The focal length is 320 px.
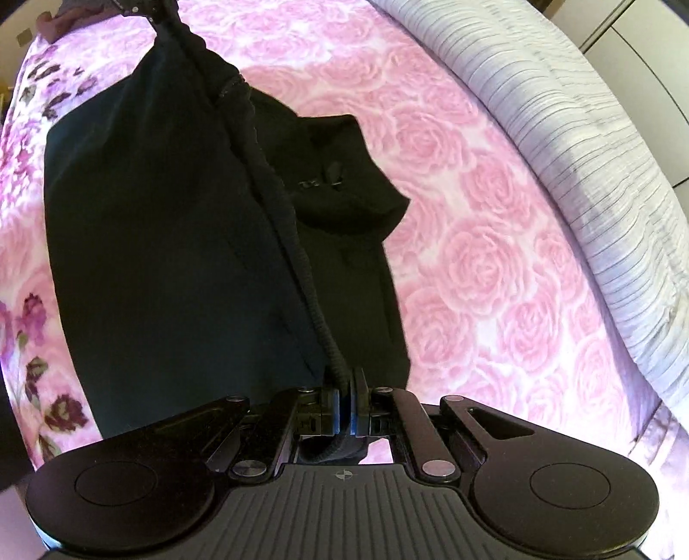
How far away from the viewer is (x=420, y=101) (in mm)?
429

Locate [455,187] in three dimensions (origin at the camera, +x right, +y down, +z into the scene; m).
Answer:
(0.156, -0.148, 0.397)

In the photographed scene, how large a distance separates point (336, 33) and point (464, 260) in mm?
465

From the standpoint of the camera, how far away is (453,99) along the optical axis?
0.454m

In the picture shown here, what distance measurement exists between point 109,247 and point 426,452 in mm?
269

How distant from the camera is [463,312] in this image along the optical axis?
1.158ft

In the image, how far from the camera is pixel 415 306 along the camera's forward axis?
0.335 metres

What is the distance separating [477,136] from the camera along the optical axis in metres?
0.442

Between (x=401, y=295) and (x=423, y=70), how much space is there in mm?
432

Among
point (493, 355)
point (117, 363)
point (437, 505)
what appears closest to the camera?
point (437, 505)

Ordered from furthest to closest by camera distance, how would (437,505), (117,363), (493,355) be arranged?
(493,355)
(117,363)
(437,505)

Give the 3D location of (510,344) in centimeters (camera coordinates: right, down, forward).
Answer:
(21.5, 6.1, 36.2)

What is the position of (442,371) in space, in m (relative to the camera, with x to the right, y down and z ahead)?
(0.110, 0.081, 0.327)

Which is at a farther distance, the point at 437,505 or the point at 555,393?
the point at 555,393

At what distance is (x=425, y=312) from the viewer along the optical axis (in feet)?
1.107

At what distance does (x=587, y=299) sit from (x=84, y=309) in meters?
0.673

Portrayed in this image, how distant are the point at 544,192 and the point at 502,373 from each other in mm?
331

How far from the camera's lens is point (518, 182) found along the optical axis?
0.441m

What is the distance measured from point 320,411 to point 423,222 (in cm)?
31.0

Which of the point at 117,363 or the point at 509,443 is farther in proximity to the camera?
the point at 117,363

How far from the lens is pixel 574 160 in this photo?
1.243ft

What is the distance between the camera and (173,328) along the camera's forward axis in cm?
21.3
